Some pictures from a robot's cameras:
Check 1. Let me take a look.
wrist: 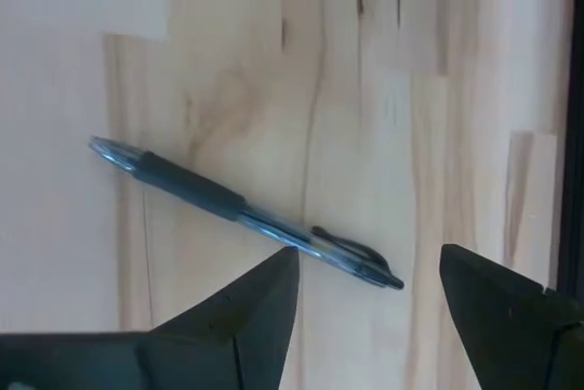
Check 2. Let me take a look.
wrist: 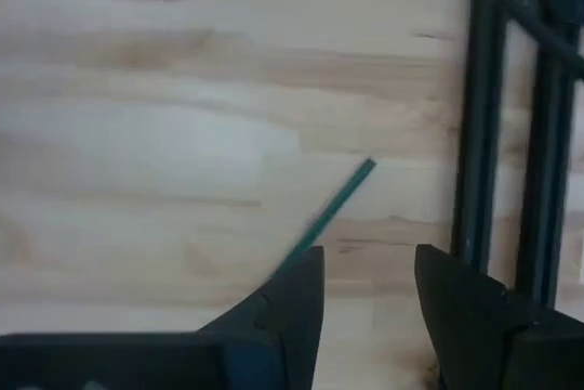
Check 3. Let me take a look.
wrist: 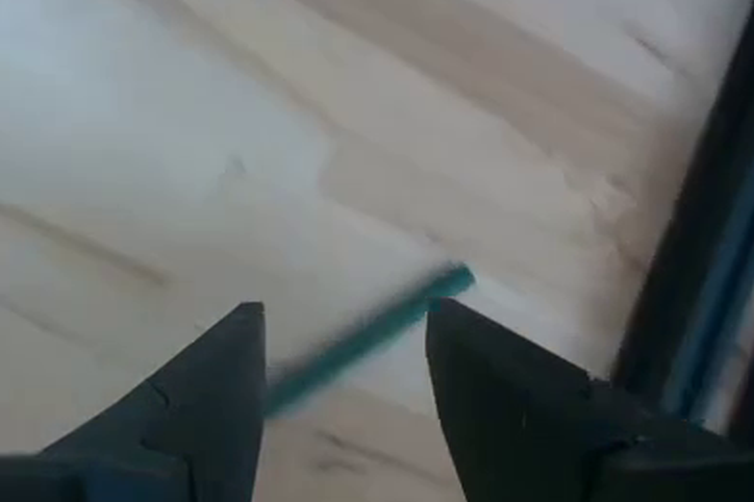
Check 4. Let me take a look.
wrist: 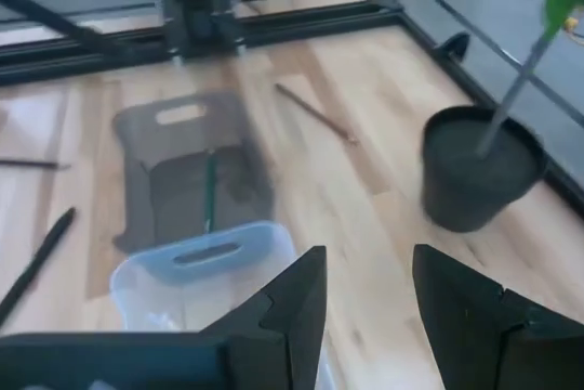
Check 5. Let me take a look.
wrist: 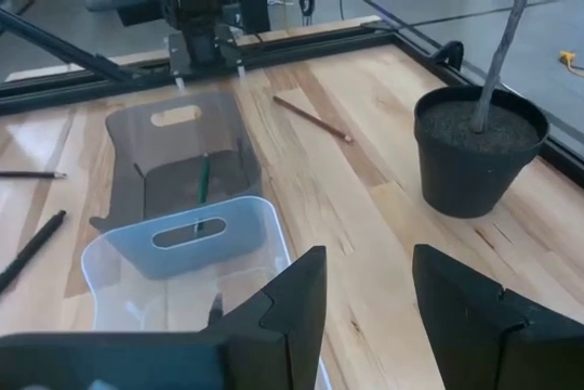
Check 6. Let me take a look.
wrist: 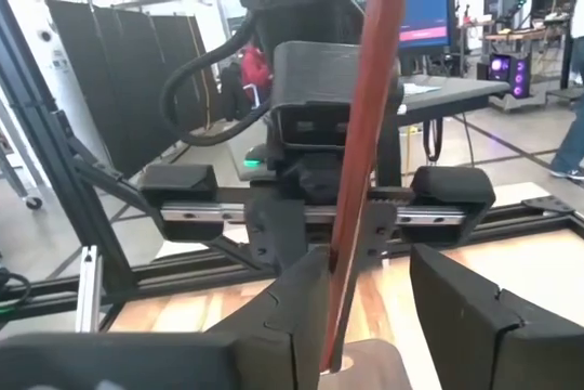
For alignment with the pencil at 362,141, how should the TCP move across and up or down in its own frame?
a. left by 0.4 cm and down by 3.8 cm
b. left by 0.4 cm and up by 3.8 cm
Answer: b
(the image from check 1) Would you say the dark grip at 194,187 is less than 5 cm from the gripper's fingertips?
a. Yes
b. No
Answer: b
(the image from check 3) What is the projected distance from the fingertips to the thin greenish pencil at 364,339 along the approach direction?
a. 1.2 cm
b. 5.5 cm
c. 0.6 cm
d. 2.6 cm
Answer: b
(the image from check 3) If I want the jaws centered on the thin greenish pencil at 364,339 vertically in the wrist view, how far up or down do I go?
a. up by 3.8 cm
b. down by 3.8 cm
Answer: b
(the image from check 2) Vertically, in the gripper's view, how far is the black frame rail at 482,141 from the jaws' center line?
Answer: up by 0.5 cm
